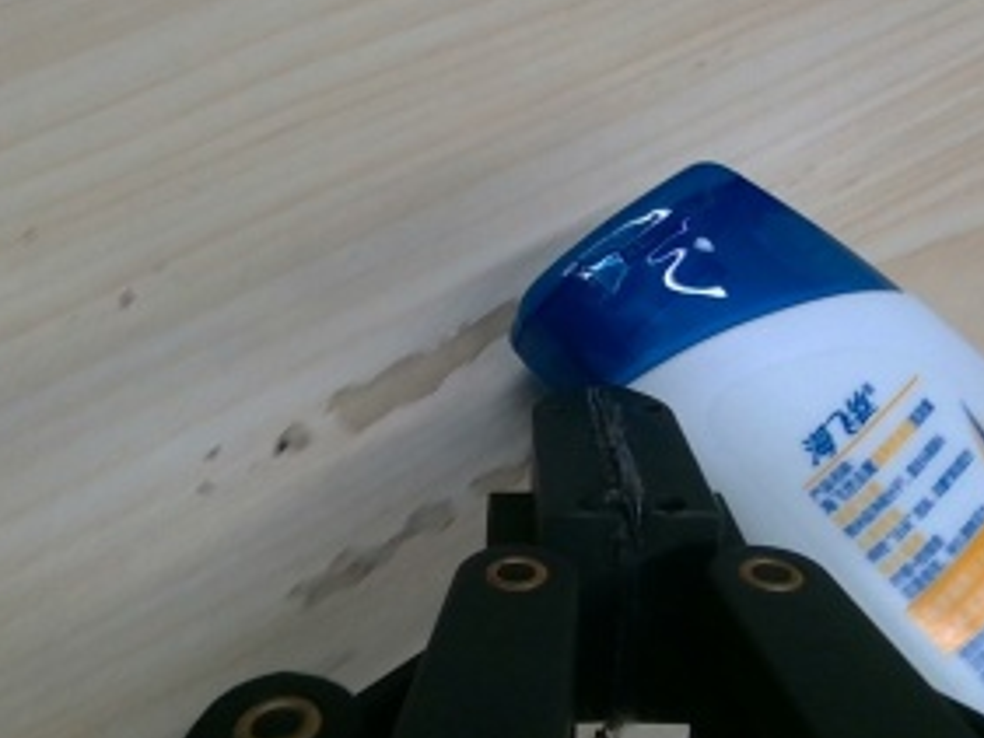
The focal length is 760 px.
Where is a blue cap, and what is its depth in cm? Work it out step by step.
Pixel: (705, 257)
Edges: (658, 190), (710, 335)
Apparent size = sqrt((710 - 658)^2 + (335 - 190)^2) = 154 px
True size ≈ 2.4 cm
Distance from the camera = focal length * true size / apparent size = 760 * 2.4 / 154 = 11.8 cm
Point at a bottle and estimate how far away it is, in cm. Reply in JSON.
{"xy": [891, 466], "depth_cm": 11.5}
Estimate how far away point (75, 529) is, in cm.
12.3
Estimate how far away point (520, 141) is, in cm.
15.1
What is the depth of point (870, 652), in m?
0.061
